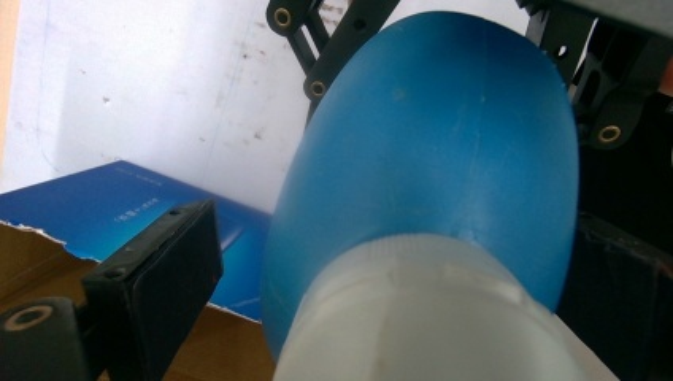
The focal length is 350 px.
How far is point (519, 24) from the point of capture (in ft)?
1.021

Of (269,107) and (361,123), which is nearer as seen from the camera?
(361,123)

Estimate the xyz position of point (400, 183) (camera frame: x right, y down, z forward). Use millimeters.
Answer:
(12, -1, 64)

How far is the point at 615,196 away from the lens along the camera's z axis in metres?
0.349

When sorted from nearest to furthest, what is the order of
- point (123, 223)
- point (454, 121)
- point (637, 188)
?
point (454, 121), point (123, 223), point (637, 188)

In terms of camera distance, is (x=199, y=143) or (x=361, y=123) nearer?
(x=361, y=123)

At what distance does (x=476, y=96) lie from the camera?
67mm

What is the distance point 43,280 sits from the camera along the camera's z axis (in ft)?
0.992

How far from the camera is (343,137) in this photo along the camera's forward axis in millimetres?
71

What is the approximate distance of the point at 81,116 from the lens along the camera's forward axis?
0.350 m

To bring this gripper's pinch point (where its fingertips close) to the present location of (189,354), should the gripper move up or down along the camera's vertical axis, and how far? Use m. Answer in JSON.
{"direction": "down", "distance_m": 0.131}

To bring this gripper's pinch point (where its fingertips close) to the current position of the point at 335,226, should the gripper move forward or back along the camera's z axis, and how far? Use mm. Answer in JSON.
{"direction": "back", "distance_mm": 46}

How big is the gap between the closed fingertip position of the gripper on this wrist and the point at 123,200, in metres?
0.254

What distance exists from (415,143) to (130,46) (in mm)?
362

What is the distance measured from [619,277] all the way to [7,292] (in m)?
0.384

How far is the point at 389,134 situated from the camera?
67mm

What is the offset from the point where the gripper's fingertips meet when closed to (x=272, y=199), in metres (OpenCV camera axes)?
(-0.079, 0.001, 0.256)

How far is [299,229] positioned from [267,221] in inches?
11.43

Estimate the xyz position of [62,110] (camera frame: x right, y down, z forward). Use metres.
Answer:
(-0.280, -0.082, 0.348)

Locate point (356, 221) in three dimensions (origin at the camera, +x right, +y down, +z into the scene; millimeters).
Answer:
(4, 6, 66)

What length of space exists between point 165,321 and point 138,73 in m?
0.338

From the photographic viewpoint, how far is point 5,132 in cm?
35.8

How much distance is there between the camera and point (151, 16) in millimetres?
320

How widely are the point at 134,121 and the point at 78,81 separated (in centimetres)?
6.3

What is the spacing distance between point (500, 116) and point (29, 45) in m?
0.441

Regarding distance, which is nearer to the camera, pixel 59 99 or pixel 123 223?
pixel 123 223

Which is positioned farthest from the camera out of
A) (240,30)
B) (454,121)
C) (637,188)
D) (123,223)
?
(637,188)
